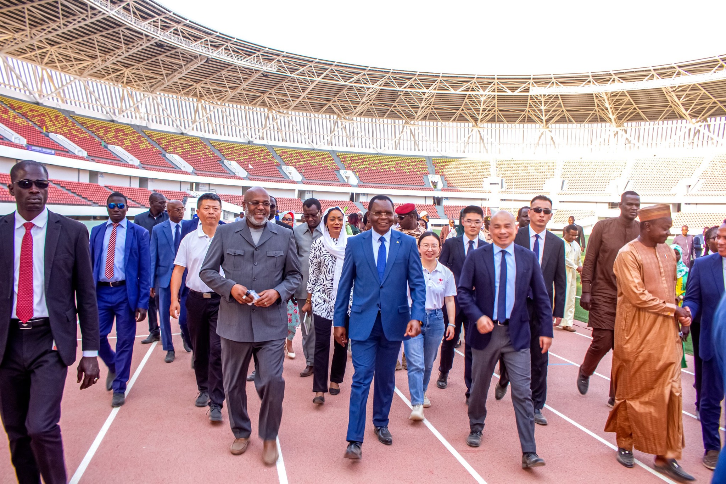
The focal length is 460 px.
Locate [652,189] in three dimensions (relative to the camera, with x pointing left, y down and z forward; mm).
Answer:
(-24320, -4384, 38375)

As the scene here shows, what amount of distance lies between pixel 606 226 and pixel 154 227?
587cm

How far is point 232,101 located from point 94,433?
38924 mm

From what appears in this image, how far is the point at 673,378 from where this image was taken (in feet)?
12.0

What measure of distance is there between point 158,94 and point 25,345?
126 feet

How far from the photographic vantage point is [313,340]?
6.30 meters

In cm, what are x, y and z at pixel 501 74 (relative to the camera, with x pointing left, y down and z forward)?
(-1053, -1272, 3469)

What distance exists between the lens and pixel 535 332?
15.1 ft

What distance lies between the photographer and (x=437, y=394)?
221 inches

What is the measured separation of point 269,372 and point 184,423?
1.33m

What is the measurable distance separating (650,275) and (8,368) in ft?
15.6

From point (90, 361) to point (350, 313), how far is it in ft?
6.66

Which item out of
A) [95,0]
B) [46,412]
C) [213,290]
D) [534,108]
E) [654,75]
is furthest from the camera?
[534,108]

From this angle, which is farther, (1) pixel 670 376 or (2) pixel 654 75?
(2) pixel 654 75

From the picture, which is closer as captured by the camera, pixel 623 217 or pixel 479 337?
pixel 479 337

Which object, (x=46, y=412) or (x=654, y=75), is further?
(x=654, y=75)

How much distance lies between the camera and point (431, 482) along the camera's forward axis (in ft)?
11.4

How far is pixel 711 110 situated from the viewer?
36.5 metres

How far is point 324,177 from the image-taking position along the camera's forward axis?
42969 mm

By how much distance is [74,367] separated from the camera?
591 cm

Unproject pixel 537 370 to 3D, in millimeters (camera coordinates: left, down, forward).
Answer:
(-1793, 1321, 4684)

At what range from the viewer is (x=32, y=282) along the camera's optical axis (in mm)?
2816

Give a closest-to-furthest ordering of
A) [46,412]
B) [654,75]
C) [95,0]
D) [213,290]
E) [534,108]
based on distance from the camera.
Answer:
[46,412] → [213,290] → [95,0] → [654,75] → [534,108]
